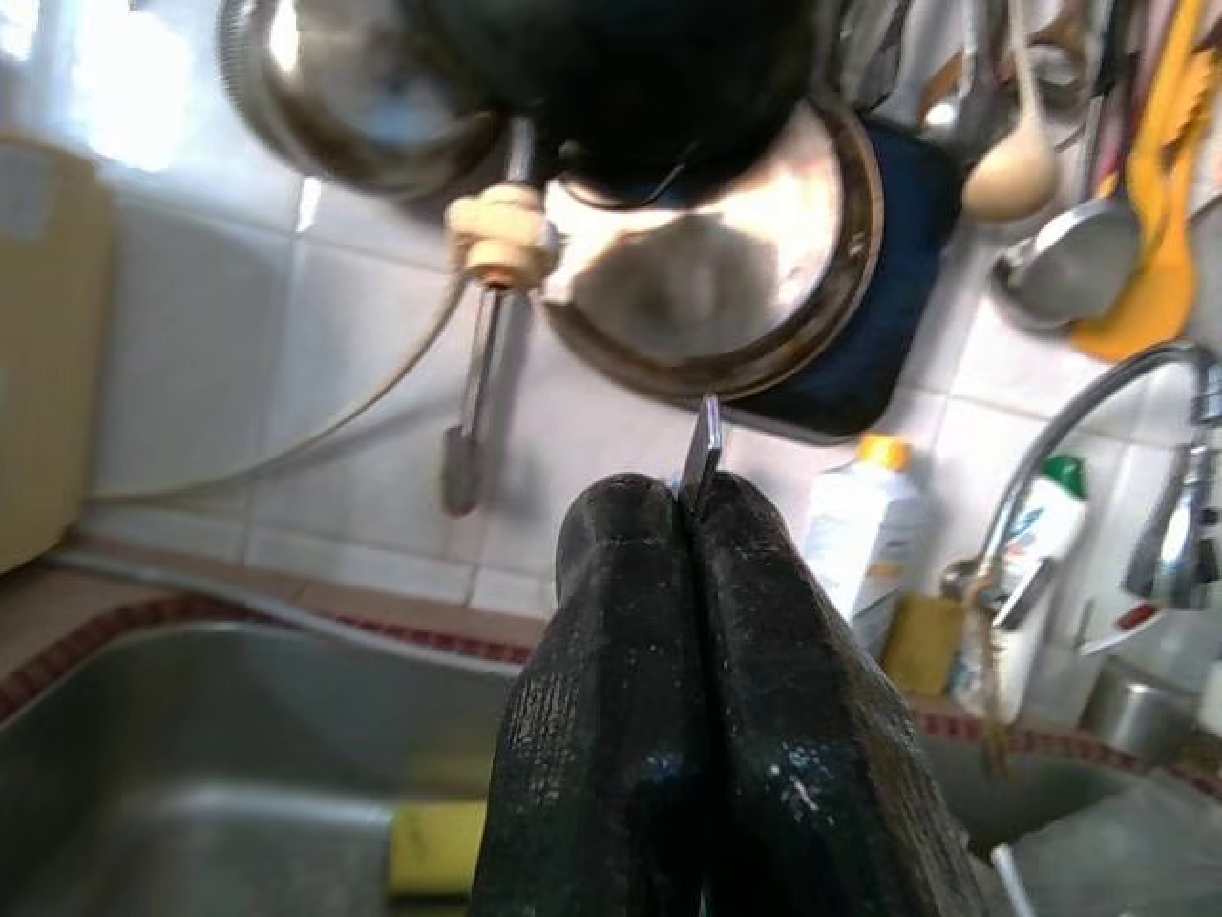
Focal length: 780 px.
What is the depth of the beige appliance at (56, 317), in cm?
51.7
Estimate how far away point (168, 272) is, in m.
0.582
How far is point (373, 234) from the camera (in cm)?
59.7
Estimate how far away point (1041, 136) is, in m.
0.572
